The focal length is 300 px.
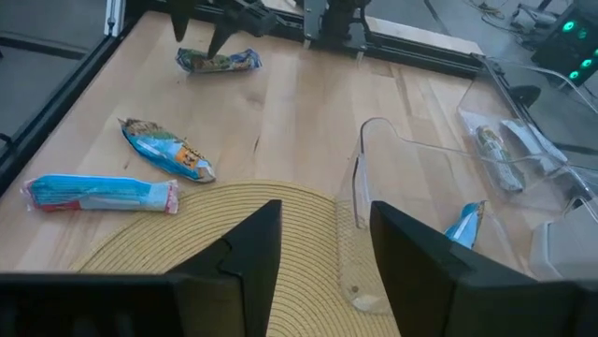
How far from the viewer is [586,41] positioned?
2.713 m

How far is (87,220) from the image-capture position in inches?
11.26

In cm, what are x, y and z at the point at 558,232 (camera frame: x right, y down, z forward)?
(31.0, 7.7, 35.4)

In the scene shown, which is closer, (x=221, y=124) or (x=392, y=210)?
(x=392, y=210)

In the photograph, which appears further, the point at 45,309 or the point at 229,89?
the point at 229,89

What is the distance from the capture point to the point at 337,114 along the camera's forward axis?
471 mm

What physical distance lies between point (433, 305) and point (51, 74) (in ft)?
6.326

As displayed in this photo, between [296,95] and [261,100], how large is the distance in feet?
0.198

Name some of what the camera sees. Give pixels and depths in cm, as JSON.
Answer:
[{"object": "green-and-blue granola bar", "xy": [220, 62], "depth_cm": 45.4}]

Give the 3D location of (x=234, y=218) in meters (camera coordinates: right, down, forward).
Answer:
(-0.066, 0.054, 0.320)

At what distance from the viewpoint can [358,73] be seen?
0.559m

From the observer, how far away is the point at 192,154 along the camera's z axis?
1.086 ft

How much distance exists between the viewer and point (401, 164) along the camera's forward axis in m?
0.432

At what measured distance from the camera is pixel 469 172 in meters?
0.452

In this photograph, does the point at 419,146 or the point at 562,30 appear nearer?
the point at 419,146

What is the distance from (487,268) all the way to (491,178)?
1.517 feet

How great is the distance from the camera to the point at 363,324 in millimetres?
280

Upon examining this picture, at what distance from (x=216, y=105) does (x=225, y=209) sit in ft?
0.563
